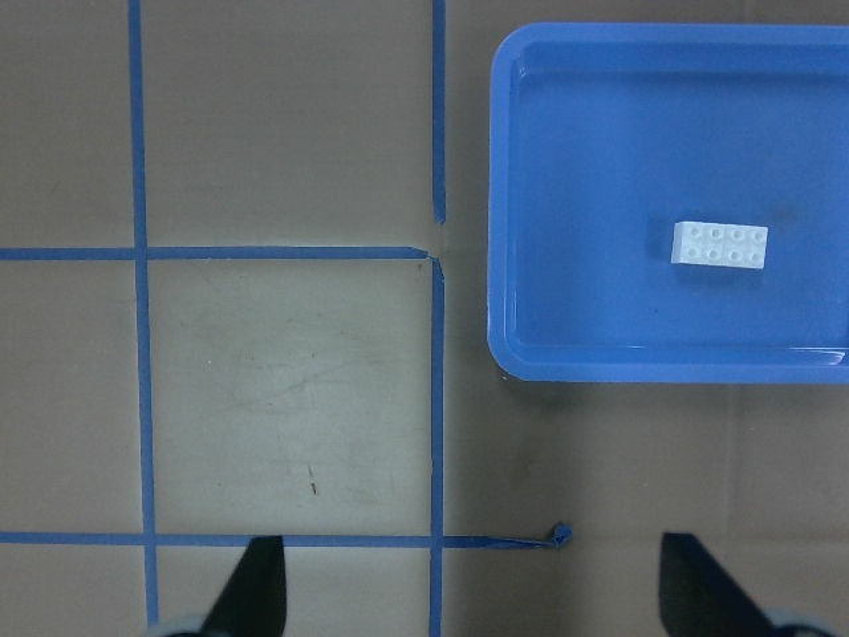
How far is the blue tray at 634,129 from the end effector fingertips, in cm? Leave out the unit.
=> 41.2
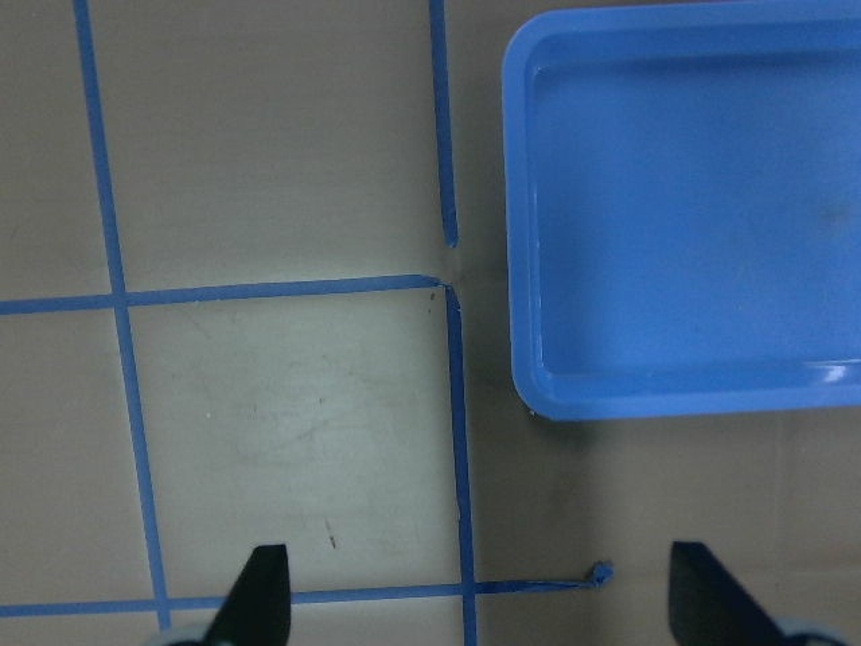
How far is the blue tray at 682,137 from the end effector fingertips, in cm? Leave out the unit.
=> 36.4
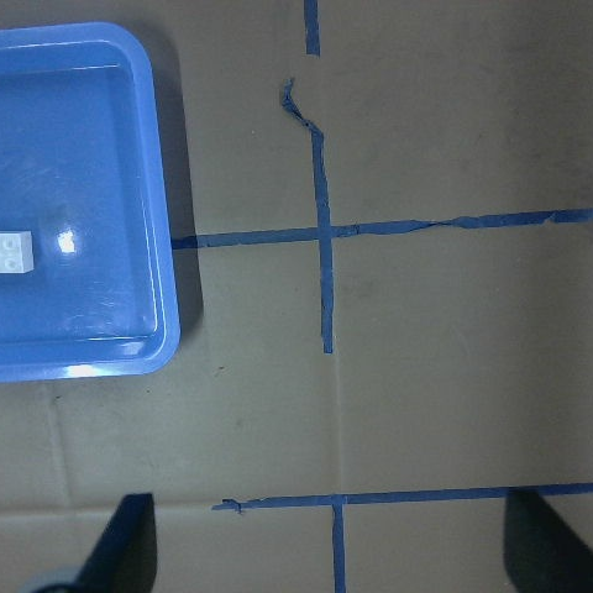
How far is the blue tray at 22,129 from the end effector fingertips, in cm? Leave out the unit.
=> 41.1
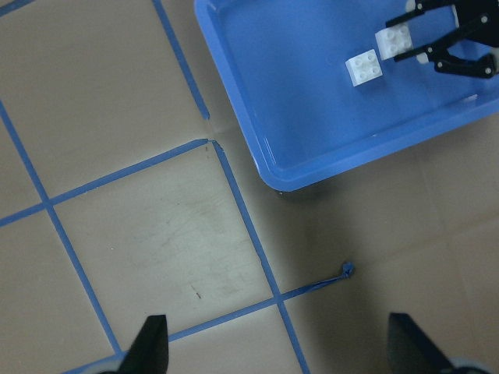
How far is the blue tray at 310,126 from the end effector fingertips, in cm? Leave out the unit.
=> 34.7
